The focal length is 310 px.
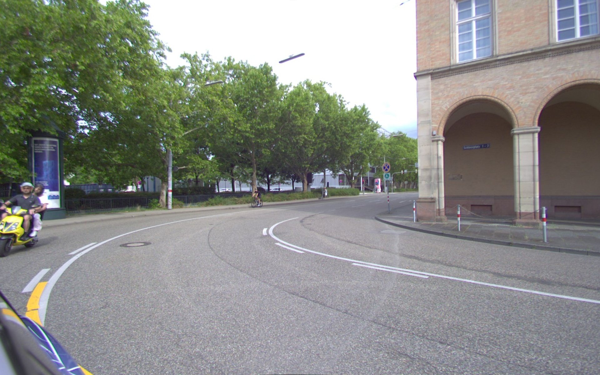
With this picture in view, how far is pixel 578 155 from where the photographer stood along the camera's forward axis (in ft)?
41.2

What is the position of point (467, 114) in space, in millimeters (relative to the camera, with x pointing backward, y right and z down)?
(-14655, 8117, -3277)

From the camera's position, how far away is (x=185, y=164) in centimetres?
3162

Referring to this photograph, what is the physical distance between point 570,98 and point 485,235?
818 centimetres

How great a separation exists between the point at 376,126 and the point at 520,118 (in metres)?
51.0

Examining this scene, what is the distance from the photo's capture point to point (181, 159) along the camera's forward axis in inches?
1219

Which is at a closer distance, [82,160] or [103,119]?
[103,119]

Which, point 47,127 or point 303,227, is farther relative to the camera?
point 47,127

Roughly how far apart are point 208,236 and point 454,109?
34.1 ft

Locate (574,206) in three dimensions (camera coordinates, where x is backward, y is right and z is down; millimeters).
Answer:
(-12607, 11292, 768)

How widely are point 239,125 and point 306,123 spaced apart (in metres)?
6.60

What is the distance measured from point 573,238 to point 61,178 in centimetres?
2087

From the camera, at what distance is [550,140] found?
12996 millimetres

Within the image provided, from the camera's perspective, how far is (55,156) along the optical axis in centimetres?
1567

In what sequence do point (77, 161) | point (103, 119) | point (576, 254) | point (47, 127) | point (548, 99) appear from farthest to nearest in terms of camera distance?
point (77, 161), point (103, 119), point (47, 127), point (548, 99), point (576, 254)

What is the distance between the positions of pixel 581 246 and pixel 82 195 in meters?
29.8

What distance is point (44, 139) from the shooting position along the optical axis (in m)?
15.3

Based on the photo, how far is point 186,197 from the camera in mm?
34067

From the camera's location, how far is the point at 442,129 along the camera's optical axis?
40.9ft

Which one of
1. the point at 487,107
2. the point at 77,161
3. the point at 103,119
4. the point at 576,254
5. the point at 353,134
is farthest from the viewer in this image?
the point at 353,134

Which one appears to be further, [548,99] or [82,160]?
[82,160]

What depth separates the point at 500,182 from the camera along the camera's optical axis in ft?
45.8

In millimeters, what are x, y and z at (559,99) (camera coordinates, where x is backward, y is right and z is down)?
(-12671, 10750, -3450)
